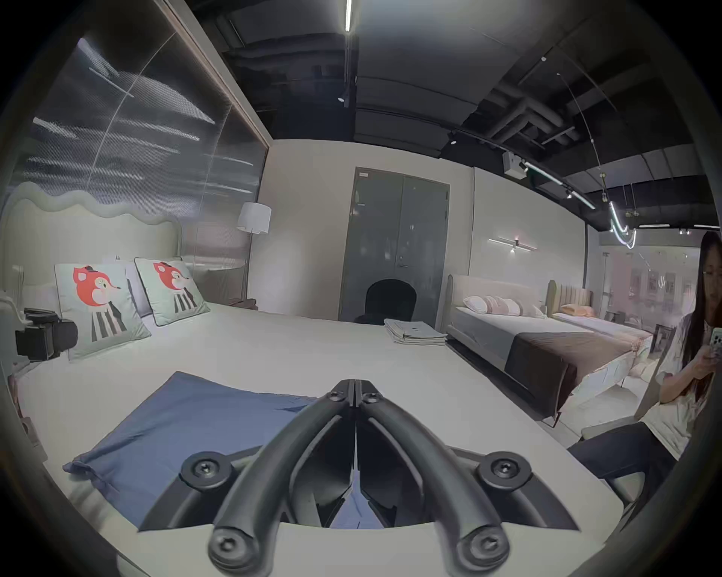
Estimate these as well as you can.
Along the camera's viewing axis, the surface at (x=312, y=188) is 277 centimeters out.
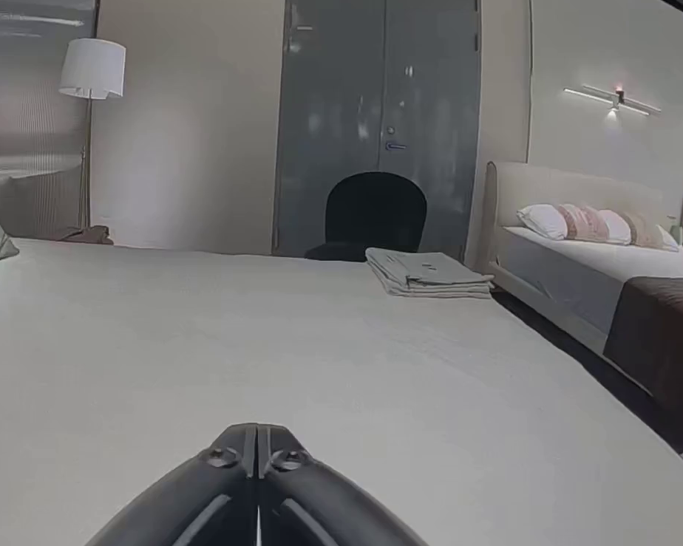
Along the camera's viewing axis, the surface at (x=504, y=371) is 71 centimeters out.
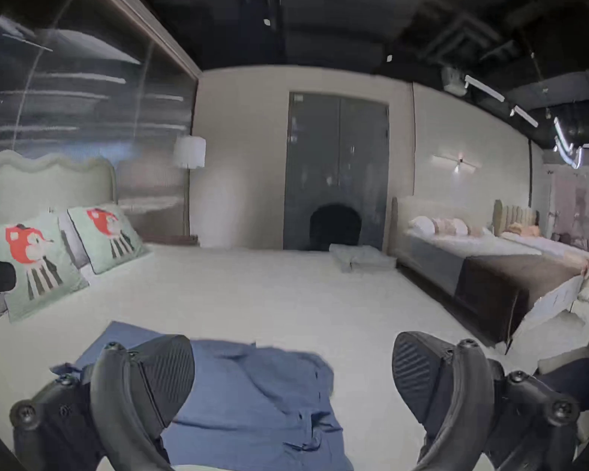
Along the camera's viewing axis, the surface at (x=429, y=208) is 262 centimeters out.
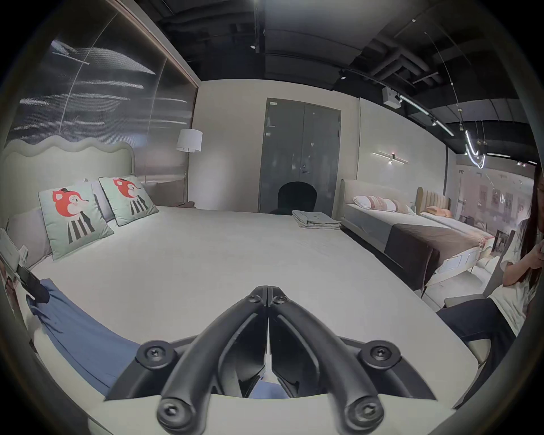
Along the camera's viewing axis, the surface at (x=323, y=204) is 300 centimeters out.
